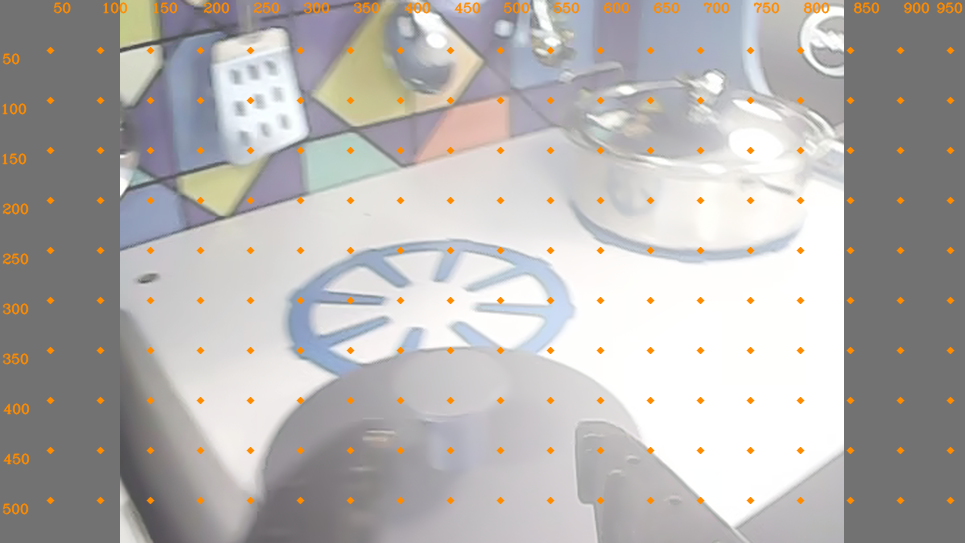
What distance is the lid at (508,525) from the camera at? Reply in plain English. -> From the viewpoint of this photo, the lid at (508,525) is 19.3 cm away.
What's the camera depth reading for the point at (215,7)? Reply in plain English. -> From where the picture was taken, the point at (215,7) is about 33.7 cm away.
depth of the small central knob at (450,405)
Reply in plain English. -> The small central knob at (450,405) sits 19.8 cm from the camera.
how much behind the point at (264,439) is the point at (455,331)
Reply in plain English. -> The point at (455,331) sits deeper in the scene than the point at (264,439), by 4.6 cm.
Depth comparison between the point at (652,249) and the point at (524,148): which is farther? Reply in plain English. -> Of the point at (652,249) and the point at (524,148), the one farther from the camera is the point at (524,148).
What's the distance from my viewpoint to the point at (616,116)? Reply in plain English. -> The point at (616,116) is at a depth of 34.8 cm.
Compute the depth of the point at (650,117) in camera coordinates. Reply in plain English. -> The range from the camera to the point at (650,117) is 34.1 cm.
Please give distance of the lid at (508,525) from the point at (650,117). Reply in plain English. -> From the lid at (508,525) to the point at (650,117) it is 19.9 cm.
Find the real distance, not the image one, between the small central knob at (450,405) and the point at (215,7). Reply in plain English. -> The real-world distance between the small central knob at (450,405) and the point at (215,7) is approximately 21.8 cm.
